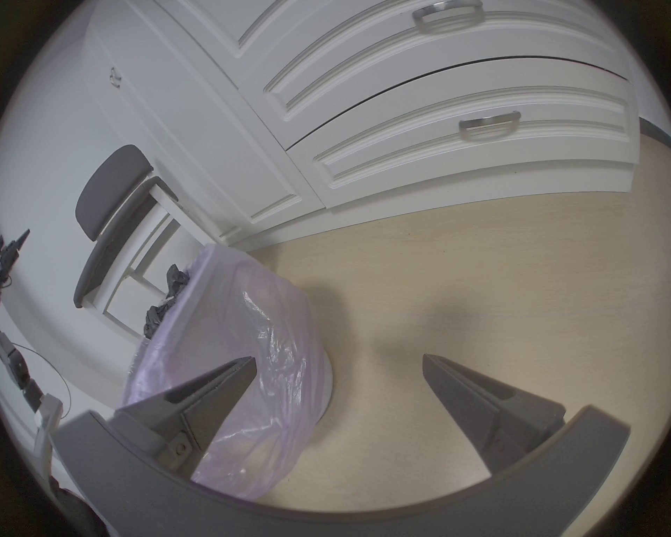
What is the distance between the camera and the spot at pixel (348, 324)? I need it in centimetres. Maybe 31.8 centimetres.
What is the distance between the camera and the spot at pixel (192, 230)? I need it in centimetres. Maybe 35.8 centimetres.
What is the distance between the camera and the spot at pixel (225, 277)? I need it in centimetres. Maybe 14.8 centimetres.
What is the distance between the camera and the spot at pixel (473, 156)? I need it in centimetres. Maybe 23.9 centimetres.
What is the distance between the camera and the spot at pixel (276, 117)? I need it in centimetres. Maybe 30.1 centimetres.
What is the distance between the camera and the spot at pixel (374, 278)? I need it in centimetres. Maybe 35.0 centimetres.
